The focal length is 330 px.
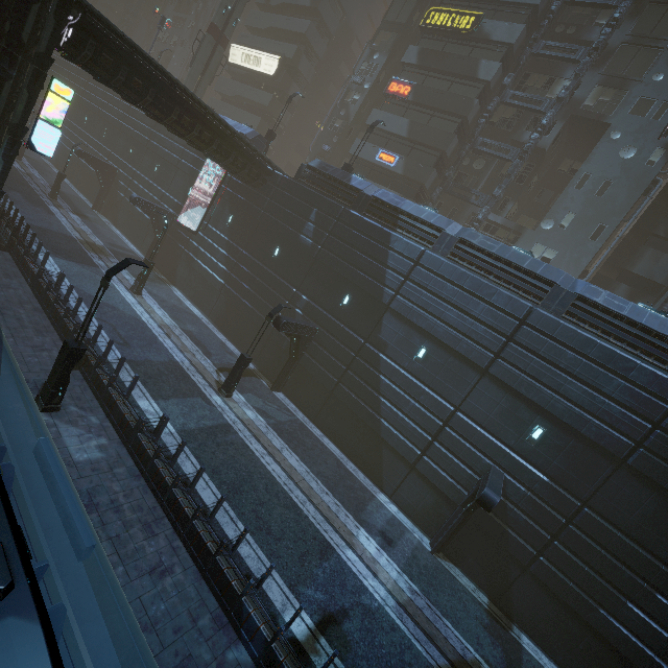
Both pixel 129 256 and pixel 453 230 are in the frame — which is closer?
pixel 453 230

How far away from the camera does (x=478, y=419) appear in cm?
1593

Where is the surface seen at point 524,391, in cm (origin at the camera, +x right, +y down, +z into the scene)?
(853, 259, 1496)

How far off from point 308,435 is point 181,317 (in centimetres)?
1220

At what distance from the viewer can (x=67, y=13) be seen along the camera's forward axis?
43.8 feet

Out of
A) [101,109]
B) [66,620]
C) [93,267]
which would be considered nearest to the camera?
[66,620]

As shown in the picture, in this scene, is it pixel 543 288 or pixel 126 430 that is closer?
pixel 126 430

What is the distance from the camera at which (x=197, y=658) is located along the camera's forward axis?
743cm

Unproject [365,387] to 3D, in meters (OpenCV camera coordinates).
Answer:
(1.78, 3.00, 18.62)

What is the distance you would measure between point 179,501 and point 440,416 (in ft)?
39.3

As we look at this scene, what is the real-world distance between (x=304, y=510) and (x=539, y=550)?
10.1 metres

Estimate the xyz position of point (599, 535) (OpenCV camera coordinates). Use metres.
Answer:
(10.51, 7.99, 13.22)

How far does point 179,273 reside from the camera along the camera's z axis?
1102 inches

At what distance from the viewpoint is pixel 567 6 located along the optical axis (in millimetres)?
27312

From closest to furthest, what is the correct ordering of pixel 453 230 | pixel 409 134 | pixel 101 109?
pixel 453 230, pixel 409 134, pixel 101 109

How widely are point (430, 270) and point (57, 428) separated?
1677cm

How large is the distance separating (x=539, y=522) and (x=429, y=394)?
22.5ft

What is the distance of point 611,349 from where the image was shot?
13656mm

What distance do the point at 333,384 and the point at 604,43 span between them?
3157cm

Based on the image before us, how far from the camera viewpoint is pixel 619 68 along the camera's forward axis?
2520 cm

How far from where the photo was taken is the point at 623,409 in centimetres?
1332

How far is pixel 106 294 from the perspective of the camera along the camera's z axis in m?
20.0

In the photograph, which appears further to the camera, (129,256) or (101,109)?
(101,109)
